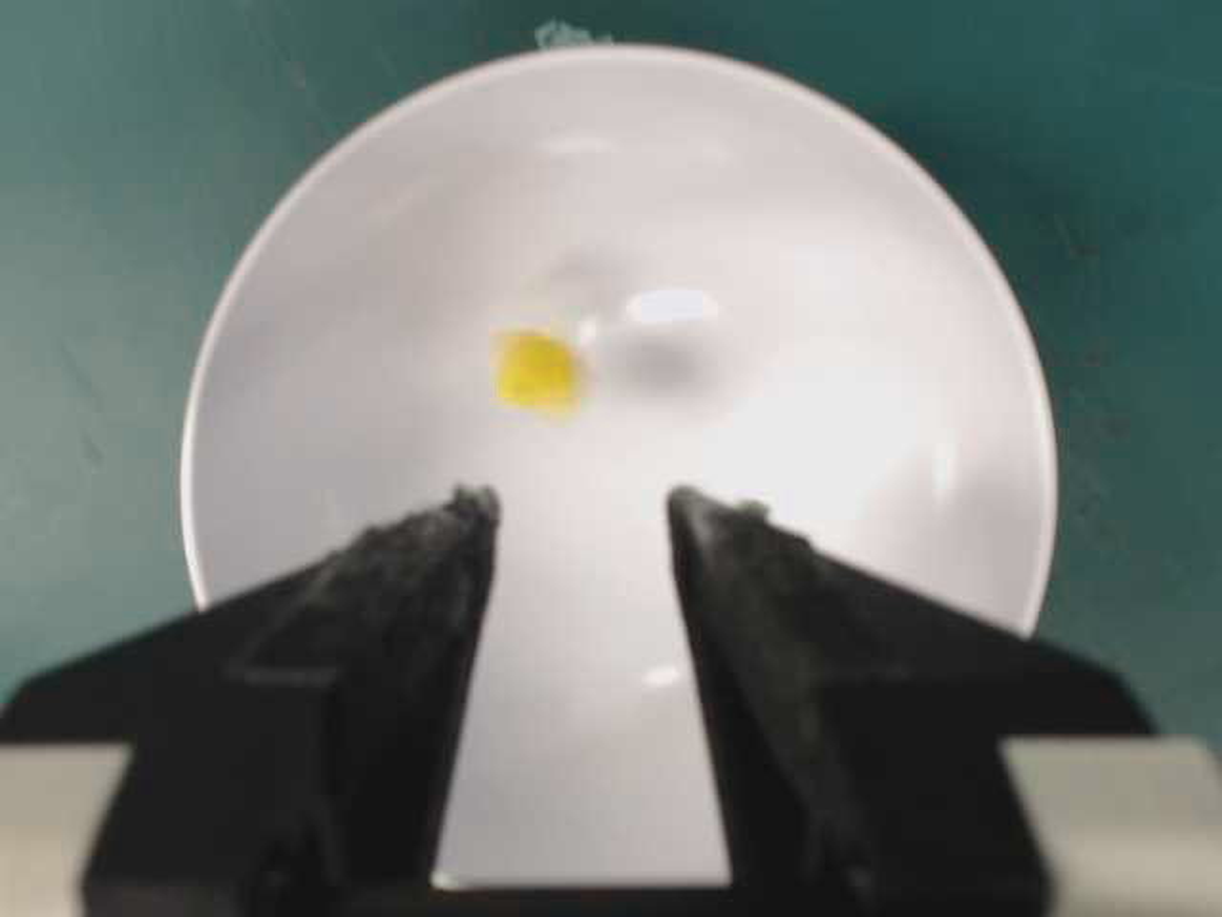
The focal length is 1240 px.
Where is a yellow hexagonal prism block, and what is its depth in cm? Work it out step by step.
Location: (535, 371)
Edges: (499, 366), (580, 377)
Size in pixels = sqrt((580 - 499)^2 + (377 - 366)^2) = 82 px
Actual size ≈ 1.8 cm
Depth = focal length * actual size / size in pixels = 1240 * 1.8 / 82 = 27.2 cm
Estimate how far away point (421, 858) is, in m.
0.120
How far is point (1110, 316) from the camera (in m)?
0.265
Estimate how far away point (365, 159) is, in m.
0.250
